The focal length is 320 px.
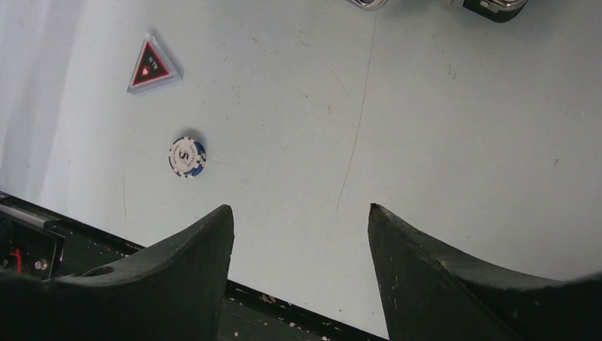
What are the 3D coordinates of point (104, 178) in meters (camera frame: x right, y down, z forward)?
(-0.238, 0.010, 0.388)

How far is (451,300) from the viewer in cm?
6.6

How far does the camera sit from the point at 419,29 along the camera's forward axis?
0.276 metres

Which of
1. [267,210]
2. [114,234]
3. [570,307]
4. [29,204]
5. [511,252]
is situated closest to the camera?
[570,307]

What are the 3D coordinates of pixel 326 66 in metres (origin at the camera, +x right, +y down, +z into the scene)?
(0.023, -0.097, 0.302)

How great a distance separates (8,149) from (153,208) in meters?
0.272

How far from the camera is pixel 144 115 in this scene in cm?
37.1

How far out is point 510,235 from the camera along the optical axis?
0.245 metres

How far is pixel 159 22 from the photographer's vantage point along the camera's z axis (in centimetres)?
37.1

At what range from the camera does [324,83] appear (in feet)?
0.990

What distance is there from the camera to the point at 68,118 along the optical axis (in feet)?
1.357

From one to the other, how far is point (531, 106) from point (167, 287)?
0.280m

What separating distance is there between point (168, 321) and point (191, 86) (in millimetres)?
316

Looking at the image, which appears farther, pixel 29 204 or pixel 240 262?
pixel 29 204

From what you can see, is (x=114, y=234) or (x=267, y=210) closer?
(x=267, y=210)

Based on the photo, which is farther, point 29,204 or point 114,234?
point 29,204

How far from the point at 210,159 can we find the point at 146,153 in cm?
8.8

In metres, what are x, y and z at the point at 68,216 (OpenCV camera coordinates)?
(-0.296, 0.058, 0.405)

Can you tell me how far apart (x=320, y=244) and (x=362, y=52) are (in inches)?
7.01

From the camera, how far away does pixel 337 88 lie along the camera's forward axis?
29.7 centimetres

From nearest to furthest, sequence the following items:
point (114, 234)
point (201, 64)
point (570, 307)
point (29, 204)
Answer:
point (570, 307)
point (201, 64)
point (114, 234)
point (29, 204)

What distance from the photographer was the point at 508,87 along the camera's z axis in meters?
0.251

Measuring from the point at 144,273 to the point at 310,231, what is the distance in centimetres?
23.5
